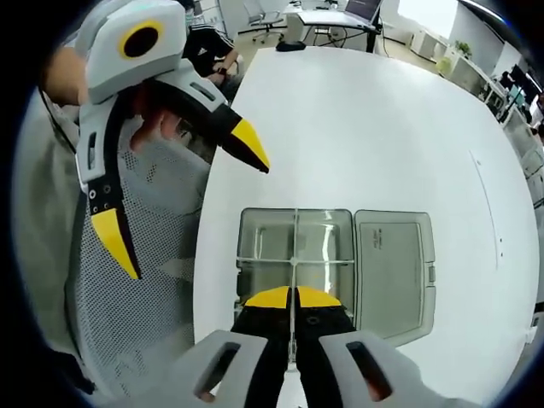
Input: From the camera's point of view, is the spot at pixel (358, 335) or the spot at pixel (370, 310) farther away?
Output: The spot at pixel (370, 310)
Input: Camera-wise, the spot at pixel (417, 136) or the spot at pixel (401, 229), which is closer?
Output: The spot at pixel (401, 229)
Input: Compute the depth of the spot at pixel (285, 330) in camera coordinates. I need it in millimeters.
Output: 60 mm
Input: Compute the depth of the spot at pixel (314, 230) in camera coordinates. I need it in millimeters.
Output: 216 mm
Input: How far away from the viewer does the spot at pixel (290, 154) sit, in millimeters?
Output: 265 mm
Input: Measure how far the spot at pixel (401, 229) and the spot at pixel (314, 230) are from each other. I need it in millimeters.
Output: 113 mm
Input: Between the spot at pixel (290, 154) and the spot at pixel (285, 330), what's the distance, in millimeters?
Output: 243 mm
